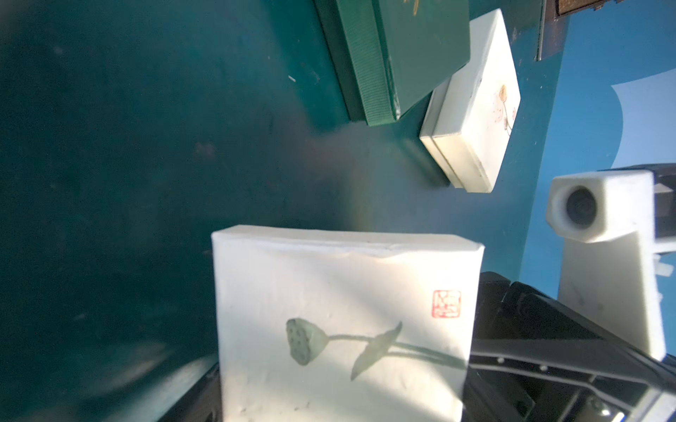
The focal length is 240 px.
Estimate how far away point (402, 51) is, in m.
0.102
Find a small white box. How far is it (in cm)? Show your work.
Pixel: (318, 295)
Edges: (217, 323), (473, 323)
Size in pixels = 473 − 217 = 256 px
Actual size ≈ 7.8 cm
Depth = focal length × actual size / size in pixels = 240 × 7.8 / 256 = 7.3 cm
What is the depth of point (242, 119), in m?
0.097
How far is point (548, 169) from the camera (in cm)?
47.6
